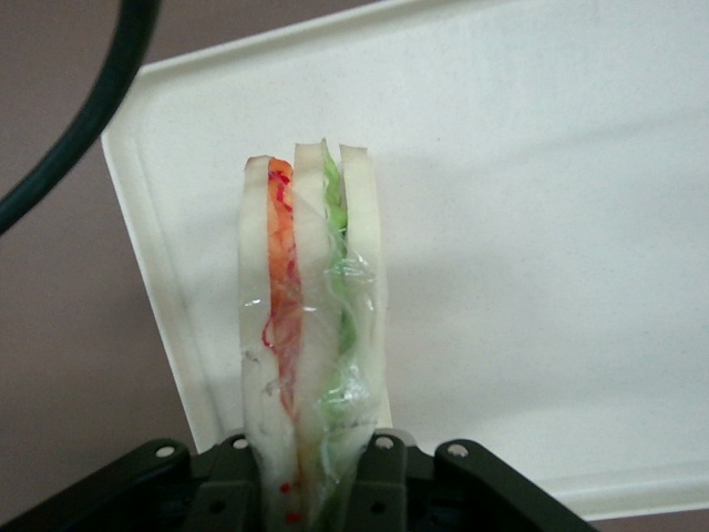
Operator: How much farther away does the tray at (533, 255) sit than the spot at (411, 479)? Reply in plain English.
Robot: Just about 10.2 centimeters.
Operator: I'd like to know the distance between the tray at (533, 255) and the spot at (526, 388). Reply in plain English.
Robot: About 7.0 centimeters apart.
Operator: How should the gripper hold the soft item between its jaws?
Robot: Gently, without squeezing hard.
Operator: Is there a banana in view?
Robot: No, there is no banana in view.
Operator: What's the length of the vector from the spot at (17, 253) to the sandwich at (310, 344)? Reply in plain English.
Robot: Best guess: 21.3 centimeters.
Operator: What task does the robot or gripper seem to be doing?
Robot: It seems to be picking up or placing a wrapped sandwich over a tray.
